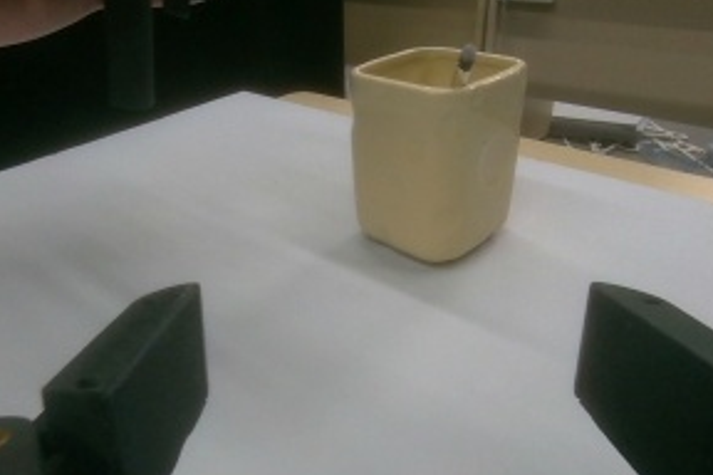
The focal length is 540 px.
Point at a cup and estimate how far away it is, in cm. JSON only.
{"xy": [436, 119], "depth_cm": 27.9}
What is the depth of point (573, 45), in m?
1.477
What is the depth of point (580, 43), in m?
1.460
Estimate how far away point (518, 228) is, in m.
0.368
